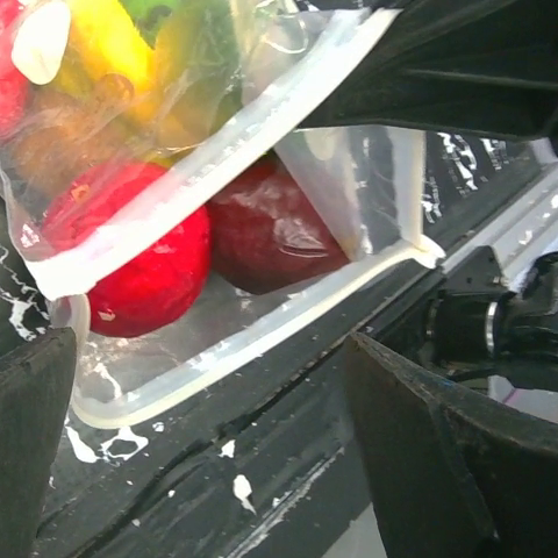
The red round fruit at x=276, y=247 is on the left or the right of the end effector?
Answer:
That's right.
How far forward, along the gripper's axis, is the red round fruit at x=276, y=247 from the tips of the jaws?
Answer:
Approx. 8.0 centimeters.
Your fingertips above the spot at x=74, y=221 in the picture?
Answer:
No.
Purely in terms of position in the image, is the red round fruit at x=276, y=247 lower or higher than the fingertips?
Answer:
In the image, the red round fruit at x=276, y=247 appears higher than the fingertips.
